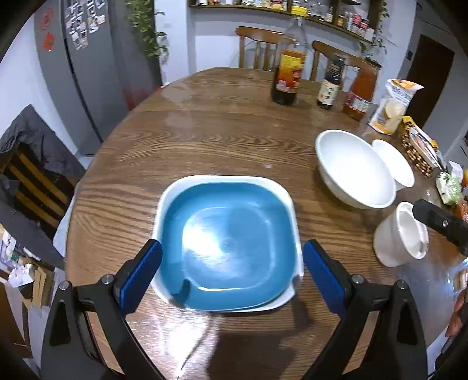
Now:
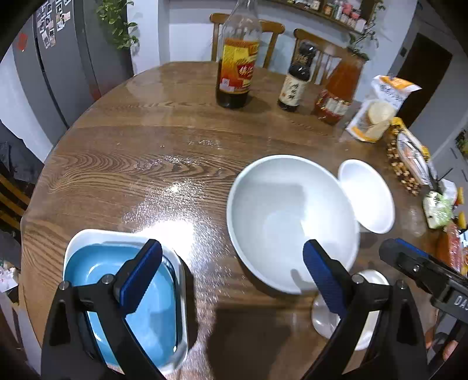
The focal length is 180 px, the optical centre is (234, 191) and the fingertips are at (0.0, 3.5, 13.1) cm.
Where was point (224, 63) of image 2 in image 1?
[281, 68]
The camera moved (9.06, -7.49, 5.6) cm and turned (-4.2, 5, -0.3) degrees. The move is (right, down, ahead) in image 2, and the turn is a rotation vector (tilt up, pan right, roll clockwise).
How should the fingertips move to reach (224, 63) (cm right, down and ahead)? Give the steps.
Same point in image 1: (281, 68)
Lens distortion: too large to triangulate
Depth by eye ~ 23.5 cm
Right of the camera ~ -1.7 cm
Down from the camera ~ -20.4 cm
From the fingertips = (right, down, depth) - fingertips = (-1.7, -20.4, 23.5) - (0.0, 3.5, 13.1) = (-1.7, -23.9, 10.4) cm
Between the fingers? no
